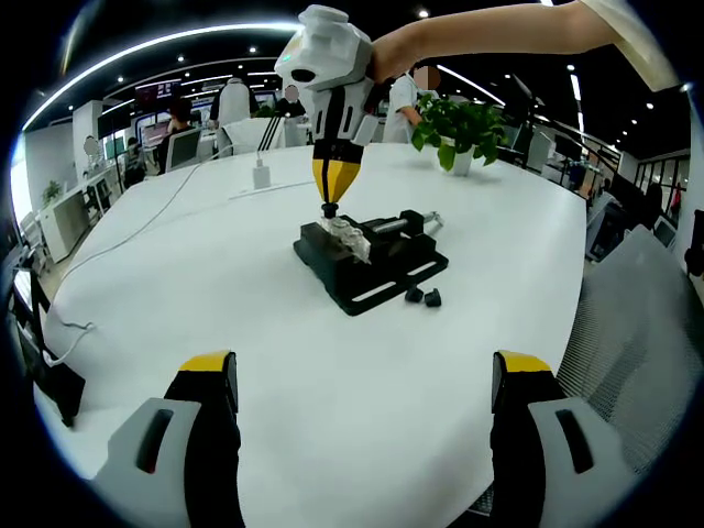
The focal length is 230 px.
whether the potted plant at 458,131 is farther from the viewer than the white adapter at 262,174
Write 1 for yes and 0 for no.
1
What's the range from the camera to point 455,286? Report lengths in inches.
9.7 in.
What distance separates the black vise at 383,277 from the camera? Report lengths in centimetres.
24.4 cm.
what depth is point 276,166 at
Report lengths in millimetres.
668 mm.
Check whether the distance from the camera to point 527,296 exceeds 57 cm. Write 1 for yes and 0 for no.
0
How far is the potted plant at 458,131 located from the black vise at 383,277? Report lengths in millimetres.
644 mm.
